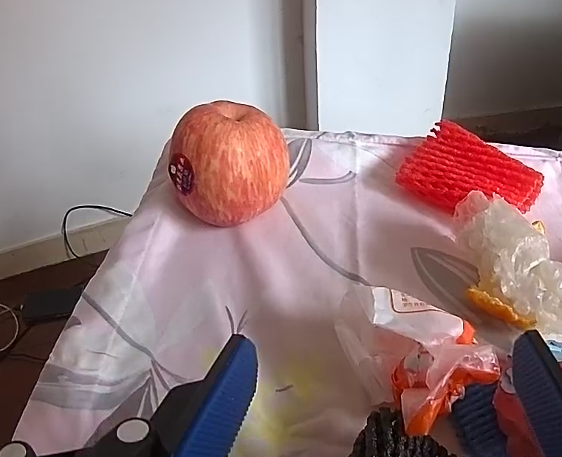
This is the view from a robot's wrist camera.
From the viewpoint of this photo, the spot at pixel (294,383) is 9 inches away.
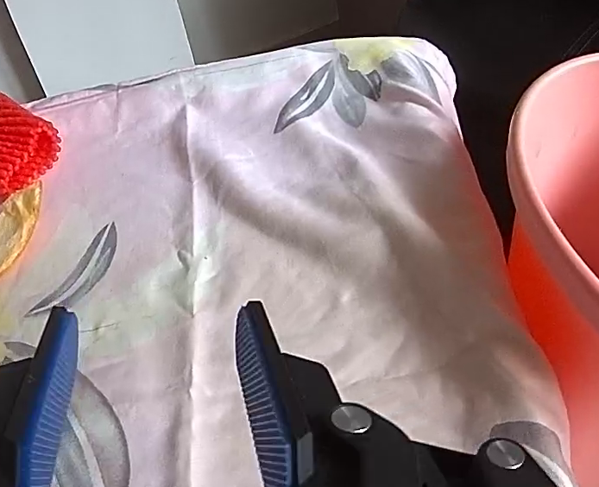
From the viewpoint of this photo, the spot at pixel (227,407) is 8 inches away.
